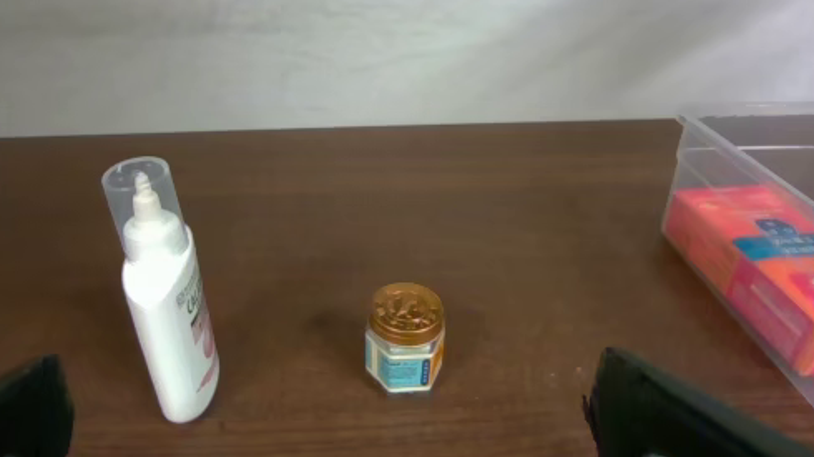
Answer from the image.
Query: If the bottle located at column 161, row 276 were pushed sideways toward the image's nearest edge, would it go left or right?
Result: Left
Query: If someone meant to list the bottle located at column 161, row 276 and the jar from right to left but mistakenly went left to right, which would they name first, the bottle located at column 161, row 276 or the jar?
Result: The bottle
